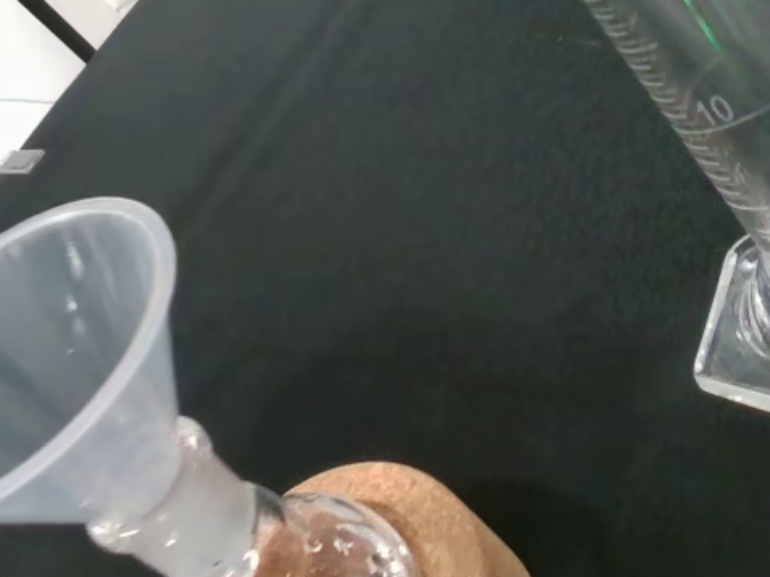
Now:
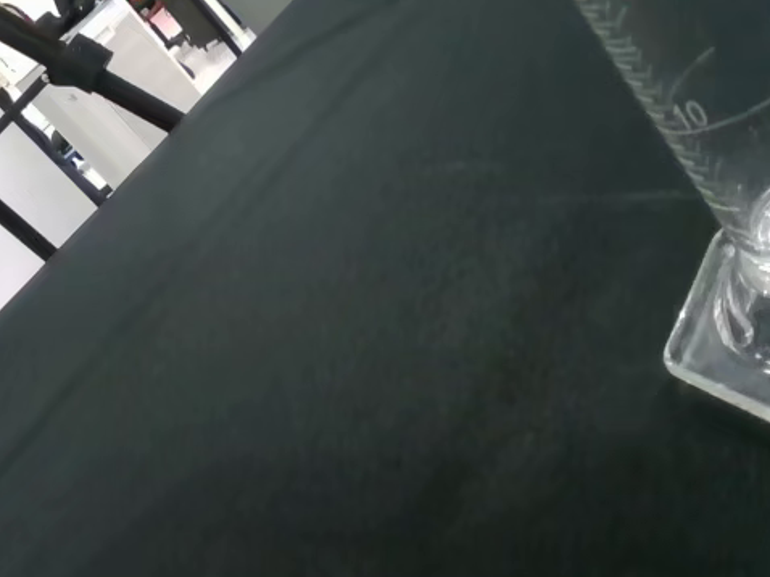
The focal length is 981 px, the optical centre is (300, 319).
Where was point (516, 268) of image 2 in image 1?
[678, 164]
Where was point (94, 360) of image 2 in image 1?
[206, 180]
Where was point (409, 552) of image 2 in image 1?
[612, 411]
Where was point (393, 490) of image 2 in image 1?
[586, 357]
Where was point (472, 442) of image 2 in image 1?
[658, 325]
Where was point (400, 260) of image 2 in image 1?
[548, 133]
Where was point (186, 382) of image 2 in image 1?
[329, 223]
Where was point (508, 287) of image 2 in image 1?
[672, 182]
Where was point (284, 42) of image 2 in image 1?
out of view
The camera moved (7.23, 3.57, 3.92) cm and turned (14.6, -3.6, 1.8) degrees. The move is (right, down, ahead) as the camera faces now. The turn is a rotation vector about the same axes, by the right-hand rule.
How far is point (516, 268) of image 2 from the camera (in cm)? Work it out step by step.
Match in image 1: (678, 164)
Lens distortion: small
Corrected for the turn = (678, 164) rotated by (-14.6, 3.6, -1.8) degrees = (746, 402)
Disparity in x = 746 - 516 = 230 px
Pixels from centre = 746 - 300 = 446 px
Depth = (focal length · move right - pixels from centre · move ahead) / disparity = (981 · 7.23 - 446 · 3.92) / 230 = (7092.63 - 1748.32) / 230 = 5344.31 / 230 = 23.2 cm
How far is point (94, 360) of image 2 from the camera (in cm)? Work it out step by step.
Match in image 1: (206, 180)
Lens distortion: small
Corrected for the turn = (206, 180) rotated by (-14.6, 3.6, -1.8) degrees = (268, 434)
Disparity in x = 268 - 94 = 174 px
Pixels from centre = 268 - 300 = -32 px
Depth = (focal length · move right - pixels from centre · move ahead) / disparity = (981 · 7.23 - (-32) · 3.92) / 174 = (7092.63 - (-125.44)) / 174 = 7218.07 / 174 = 41.5 cm
